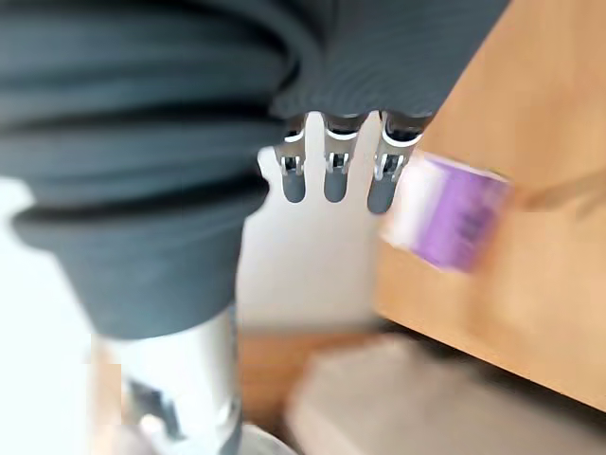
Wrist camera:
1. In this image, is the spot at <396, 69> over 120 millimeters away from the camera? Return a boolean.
false
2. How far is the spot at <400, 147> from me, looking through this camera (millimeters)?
about 130 millimeters
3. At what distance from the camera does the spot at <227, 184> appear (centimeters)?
about 6.5 centimeters
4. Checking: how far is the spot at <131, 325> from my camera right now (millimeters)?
about 78 millimeters
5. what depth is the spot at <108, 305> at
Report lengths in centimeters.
about 7.4 centimeters
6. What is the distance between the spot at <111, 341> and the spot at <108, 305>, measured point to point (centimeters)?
about 1.6 centimeters
